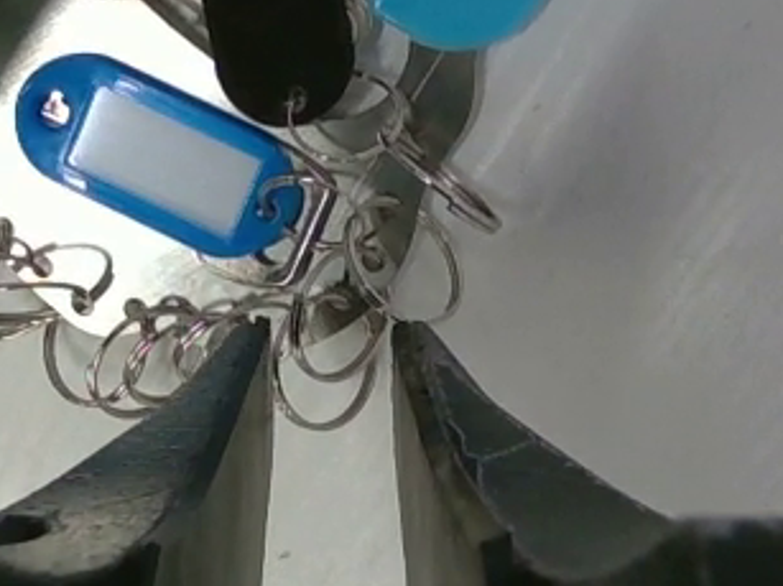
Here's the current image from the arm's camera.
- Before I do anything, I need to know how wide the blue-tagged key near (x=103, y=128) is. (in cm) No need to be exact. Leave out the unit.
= 2
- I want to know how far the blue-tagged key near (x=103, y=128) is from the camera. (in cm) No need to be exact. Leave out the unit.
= 16
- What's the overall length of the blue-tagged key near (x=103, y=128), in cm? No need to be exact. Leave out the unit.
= 5
